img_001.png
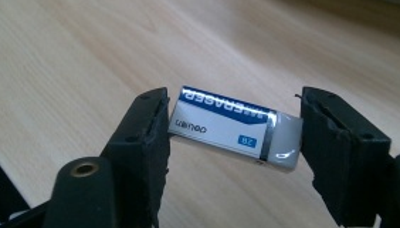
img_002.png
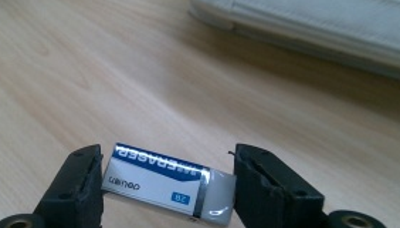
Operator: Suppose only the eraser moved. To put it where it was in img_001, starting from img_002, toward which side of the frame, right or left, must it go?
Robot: Right.
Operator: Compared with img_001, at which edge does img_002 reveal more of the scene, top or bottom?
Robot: Top.
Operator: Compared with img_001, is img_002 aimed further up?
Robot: Yes.
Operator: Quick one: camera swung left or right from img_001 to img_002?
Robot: Right.
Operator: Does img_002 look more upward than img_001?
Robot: Yes.
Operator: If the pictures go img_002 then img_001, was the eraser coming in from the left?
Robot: Yes.
